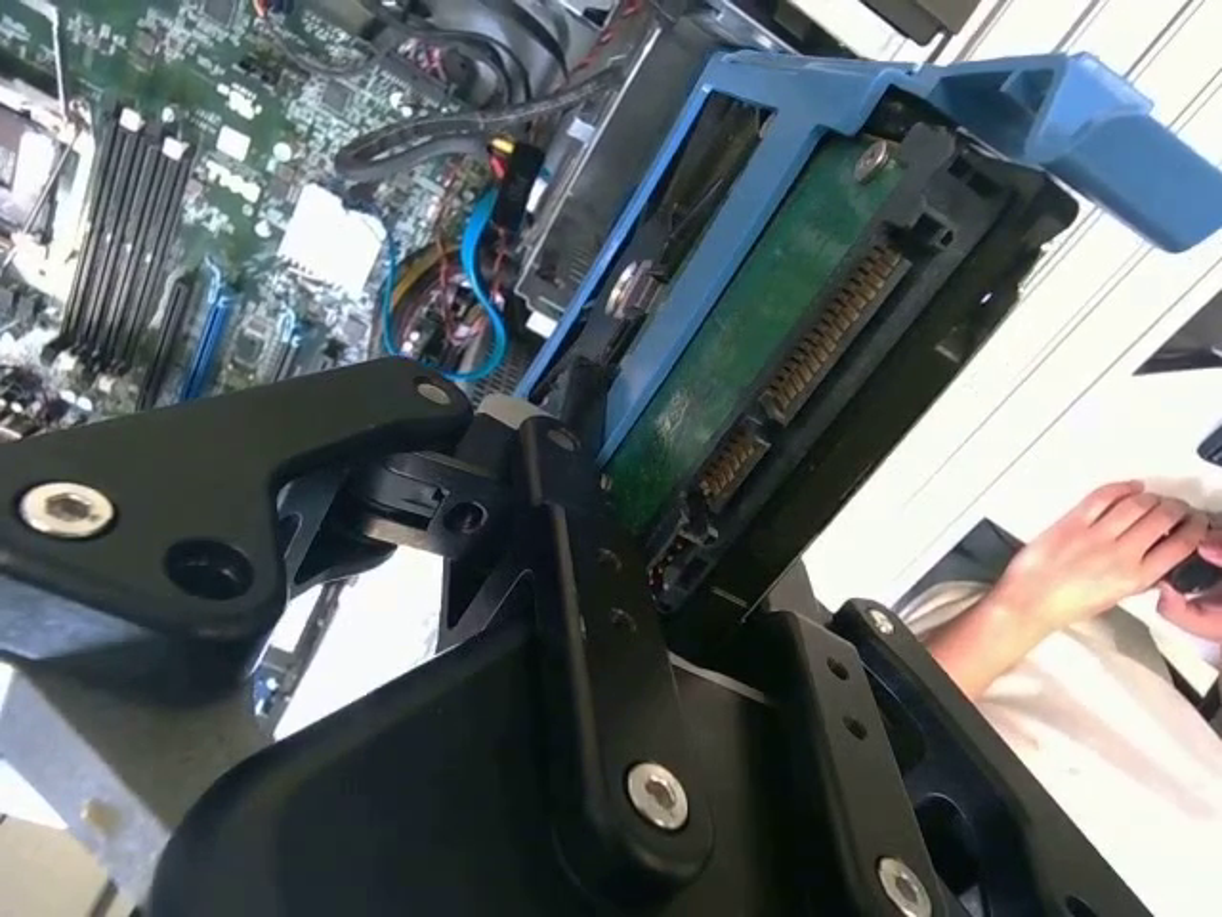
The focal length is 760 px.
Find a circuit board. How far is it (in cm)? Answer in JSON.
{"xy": [193, 71], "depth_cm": 35.4}
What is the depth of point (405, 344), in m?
0.41
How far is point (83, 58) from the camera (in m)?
0.35
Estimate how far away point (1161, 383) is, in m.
0.54
